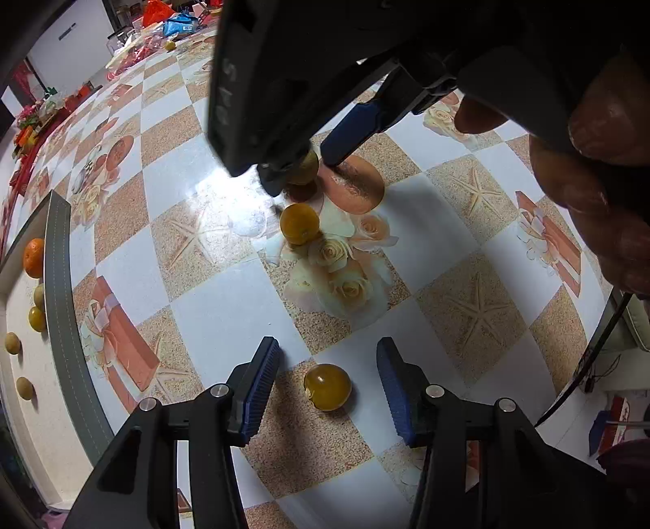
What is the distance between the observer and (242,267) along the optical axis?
13.8 cm

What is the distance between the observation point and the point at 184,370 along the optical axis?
0.397ft

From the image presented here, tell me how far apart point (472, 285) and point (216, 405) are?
0.148 metres

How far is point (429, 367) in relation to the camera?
0.124 m

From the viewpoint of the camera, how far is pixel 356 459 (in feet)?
0.356

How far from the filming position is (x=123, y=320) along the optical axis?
0.127 m

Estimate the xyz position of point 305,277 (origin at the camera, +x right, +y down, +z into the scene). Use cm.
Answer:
(-1.2, 0.0, 13.7)

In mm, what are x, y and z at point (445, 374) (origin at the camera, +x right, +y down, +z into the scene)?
(66, 54, 122)

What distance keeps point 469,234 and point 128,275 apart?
9.27 inches

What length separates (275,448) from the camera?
11.0 cm

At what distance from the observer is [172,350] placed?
124mm

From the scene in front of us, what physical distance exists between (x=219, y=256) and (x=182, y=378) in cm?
7.6

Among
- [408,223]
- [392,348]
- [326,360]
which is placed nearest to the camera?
[392,348]

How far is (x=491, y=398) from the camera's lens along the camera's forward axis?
116 mm

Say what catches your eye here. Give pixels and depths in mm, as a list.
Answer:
- yellow cherry tomato (327,387): 103 mm

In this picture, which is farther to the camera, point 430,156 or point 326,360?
point 430,156

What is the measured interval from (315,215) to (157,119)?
0.228 metres
